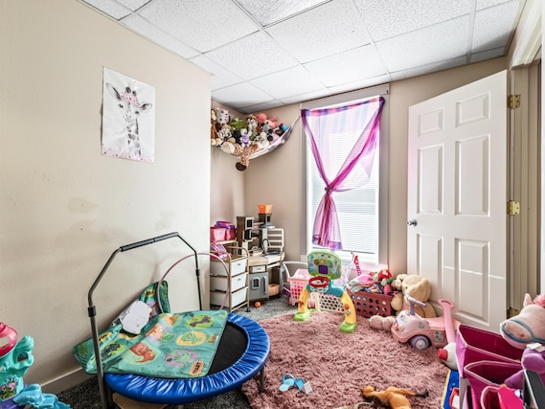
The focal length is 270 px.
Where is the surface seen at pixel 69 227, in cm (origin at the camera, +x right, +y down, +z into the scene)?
(-126, 14, 163)

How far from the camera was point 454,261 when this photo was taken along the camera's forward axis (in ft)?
7.63

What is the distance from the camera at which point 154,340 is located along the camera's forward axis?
1721 mm

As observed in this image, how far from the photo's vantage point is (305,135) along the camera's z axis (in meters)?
3.43

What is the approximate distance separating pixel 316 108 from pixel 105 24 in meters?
2.27

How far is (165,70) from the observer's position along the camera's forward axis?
223 centimetres

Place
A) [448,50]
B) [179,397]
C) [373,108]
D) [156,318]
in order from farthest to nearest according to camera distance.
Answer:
[373,108] > [448,50] > [156,318] > [179,397]

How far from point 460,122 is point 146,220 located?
2.68 m

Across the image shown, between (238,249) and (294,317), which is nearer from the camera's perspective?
(294,317)

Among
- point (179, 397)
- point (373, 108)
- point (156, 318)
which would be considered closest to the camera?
point (179, 397)

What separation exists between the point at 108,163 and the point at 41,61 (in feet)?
2.17

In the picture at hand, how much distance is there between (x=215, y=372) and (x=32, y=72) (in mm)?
1964

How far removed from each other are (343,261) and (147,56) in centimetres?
283

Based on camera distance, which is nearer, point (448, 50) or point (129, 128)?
point (129, 128)

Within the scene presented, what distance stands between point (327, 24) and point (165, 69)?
1330mm

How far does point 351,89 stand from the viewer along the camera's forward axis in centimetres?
307

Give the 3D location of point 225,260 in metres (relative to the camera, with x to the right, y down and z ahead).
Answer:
(-0.48, 0.56, 2.70)

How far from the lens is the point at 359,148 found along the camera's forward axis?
3073mm

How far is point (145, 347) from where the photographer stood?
1638 mm

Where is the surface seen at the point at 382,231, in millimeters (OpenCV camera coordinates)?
(1185, 290, 2964)

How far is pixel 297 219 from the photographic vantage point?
3.47 meters

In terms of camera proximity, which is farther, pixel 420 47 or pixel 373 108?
pixel 373 108

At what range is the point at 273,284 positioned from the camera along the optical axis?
3.46 metres
